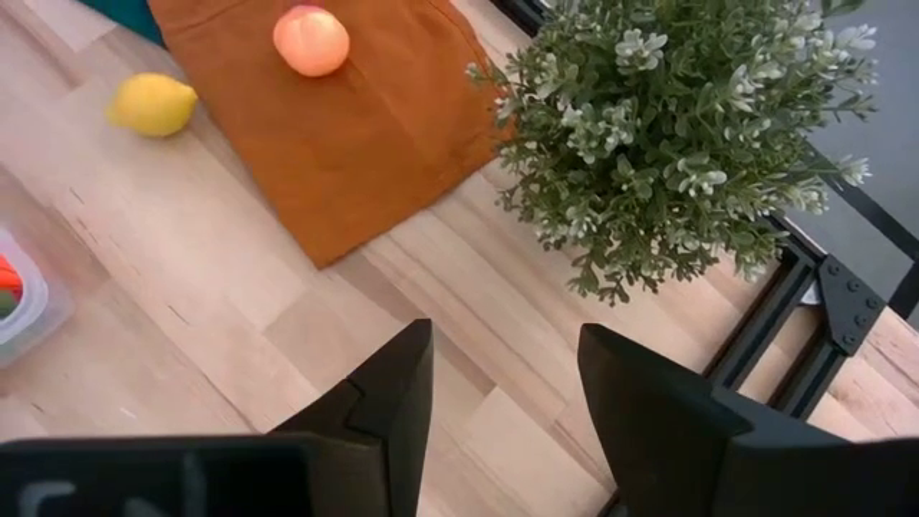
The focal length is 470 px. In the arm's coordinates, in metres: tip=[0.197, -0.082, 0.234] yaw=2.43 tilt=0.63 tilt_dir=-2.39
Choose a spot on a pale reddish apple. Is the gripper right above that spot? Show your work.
Pale reddish apple: pixel (310, 35)
Going straight down, the gripper lands at: (444, 373)
Error right in the picture: about -0.107 m
Error up in the picture: about 0.245 m
Picture right, in the arm's axes = (cos(yaw), sin(yaw)) = (cos(2.43), sin(2.43)) = (-0.757, 0.653)
Picture up, in the arm's axes = (-sin(yaw), cos(yaw)) = (-0.653, -0.757)
Move = error right * picture right + error up * picture up = -0.107 * (-0.757, 0.653) + 0.245 * (-0.653, -0.757) = (-0.079, -0.255) m
Goal = tip + move = (0.197, -0.082) + (-0.079, -0.255) = (0.118, -0.337) m
Distance to move = sqrt((-0.079)^2 + (-0.255)^2) = 0.267 m
Lined up (within 0.02 m)? 0.267 >= 0.02, so no
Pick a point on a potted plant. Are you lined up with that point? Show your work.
Potted plant: pixel (665, 101)
Going straight down, the gripper lands at: (444, 373)
Error right in the picture: about 0.094 m
Error up in the picture: about 0.121 m
Picture right, in the arm's axes = (cos(yaw), sin(yaw)) = (cos(2.43), sin(2.43)) = (-0.757, 0.653)
Picture up, in the arm's axes = (-sin(yaw), cos(yaw)) = (-0.653, -0.757)
Move = error right * picture right + error up * picture up = 0.094 * (-0.757, 0.653) + 0.121 * (-0.653, -0.757) = (-0.150, -0.030) m
Goal = tip + move = (0.197, -0.082) + (-0.150, -0.030) = (0.047, -0.112) m
Distance to move = sqrt((-0.150)^2 + (-0.030)^2) = 0.153 m
Lined up (within 0.02 m)? 0.153 >= 0.02, so no
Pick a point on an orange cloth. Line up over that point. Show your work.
Orange cloth: pixel (359, 141)
Going straight down, the gripper lands at: (444, 373)
Error right in the picture: about -0.071 m
Error up in the picture: about 0.180 m
Picture right, in the arm's axes = (cos(yaw), sin(yaw)) = (cos(2.43), sin(2.43)) = (-0.757, 0.653)
Picture up, in the arm's axes = (-sin(yaw), cos(yaw)) = (-0.653, -0.757)
Move = error right * picture right + error up * picture up = -0.071 * (-0.757, 0.653) + 0.180 * (-0.653, -0.757) = (-0.064, -0.183) m
Goal = tip + move = (0.197, -0.082) + (-0.064, -0.183) = (0.133, -0.265) m
Distance to move = sqrt((-0.064)^2 + (-0.183)^2) = 0.194 m
Lined up to begin with (within 0.02 m)? 0.194 >= 0.02, so no
